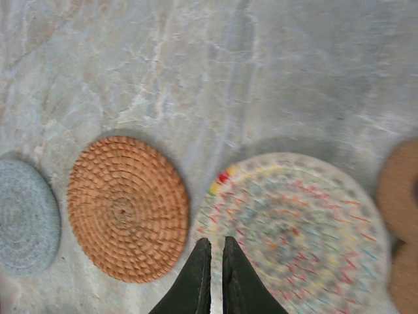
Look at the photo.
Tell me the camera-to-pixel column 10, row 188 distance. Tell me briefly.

Close to 22.5 cm.

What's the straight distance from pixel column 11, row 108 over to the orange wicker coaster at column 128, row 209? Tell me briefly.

I'd say 15.0 cm.

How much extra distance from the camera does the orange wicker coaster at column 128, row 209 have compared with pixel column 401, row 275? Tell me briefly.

5.6 cm farther.

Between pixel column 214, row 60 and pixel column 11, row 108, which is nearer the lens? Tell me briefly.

Should be pixel column 214, row 60.

